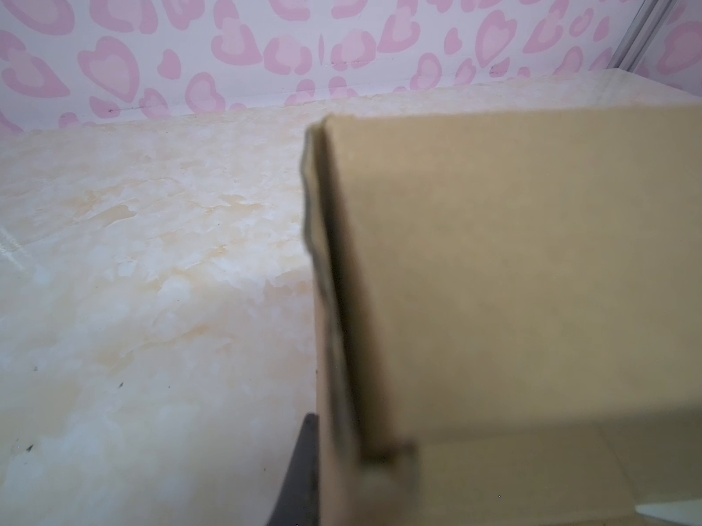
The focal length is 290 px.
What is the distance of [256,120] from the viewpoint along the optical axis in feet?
1.361

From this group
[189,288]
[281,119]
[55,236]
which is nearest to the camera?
[189,288]

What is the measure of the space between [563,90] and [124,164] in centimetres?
67.6

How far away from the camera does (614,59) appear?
631 mm

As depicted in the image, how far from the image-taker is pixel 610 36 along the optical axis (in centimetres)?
60.5

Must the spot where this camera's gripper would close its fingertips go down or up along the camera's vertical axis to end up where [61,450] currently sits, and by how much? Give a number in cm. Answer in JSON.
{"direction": "down", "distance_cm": 4.4}

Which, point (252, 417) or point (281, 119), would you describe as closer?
point (252, 417)

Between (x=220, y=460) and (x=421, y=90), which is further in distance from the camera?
(x=421, y=90)

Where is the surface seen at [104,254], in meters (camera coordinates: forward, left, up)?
(0.236, 0.214, 0.007)

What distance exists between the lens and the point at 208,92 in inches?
17.44

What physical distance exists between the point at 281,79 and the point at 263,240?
0.333m

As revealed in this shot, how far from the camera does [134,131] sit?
15.00 inches

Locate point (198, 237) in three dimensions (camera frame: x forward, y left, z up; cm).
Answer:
(25.5, 13.9, 2.2)

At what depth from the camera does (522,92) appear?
0.520 metres

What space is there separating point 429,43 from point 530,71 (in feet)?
0.763

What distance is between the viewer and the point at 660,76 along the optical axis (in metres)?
0.600

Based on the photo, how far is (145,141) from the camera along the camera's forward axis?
1.199 feet

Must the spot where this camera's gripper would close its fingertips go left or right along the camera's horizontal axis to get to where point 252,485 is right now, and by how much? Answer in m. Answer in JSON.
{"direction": "left", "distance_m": 0.040}

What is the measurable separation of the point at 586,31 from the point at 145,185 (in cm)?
78.1

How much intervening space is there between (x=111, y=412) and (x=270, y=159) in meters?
0.277

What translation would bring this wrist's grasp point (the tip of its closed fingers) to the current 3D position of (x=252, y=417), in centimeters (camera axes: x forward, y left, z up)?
(6.8, 4.7, -3.2)

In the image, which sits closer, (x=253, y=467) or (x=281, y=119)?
(x=253, y=467)

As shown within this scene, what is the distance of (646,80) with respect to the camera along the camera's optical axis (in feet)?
1.859

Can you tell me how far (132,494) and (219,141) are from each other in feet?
1.169

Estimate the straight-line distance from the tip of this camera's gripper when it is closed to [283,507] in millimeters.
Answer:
36

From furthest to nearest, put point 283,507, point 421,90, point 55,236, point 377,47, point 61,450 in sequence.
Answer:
point 421,90 → point 377,47 → point 55,236 → point 61,450 → point 283,507

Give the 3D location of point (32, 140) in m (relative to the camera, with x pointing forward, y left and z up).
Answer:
(0.356, 0.429, 0.155)
